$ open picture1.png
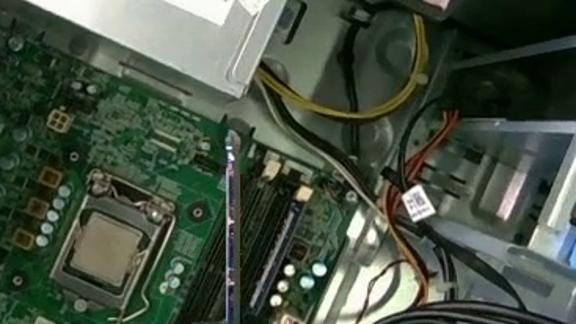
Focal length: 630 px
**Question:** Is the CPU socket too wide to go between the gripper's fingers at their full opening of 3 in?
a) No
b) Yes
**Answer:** a)

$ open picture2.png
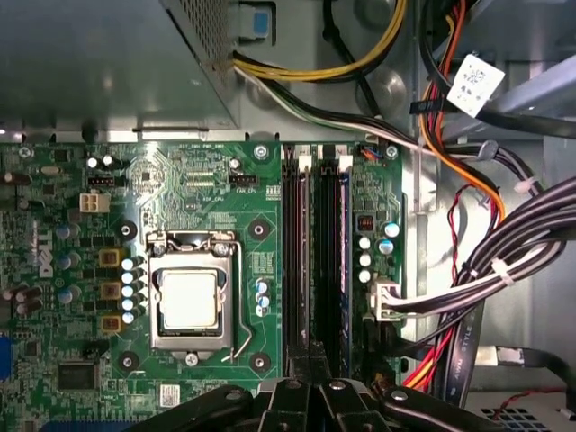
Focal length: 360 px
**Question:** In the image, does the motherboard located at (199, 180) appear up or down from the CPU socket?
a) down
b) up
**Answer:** b)

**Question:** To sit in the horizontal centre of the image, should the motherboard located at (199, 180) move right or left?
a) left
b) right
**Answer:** b)

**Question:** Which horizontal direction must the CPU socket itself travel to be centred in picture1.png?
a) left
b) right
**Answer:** b)

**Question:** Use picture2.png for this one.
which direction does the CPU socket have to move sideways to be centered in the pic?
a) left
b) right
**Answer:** b)

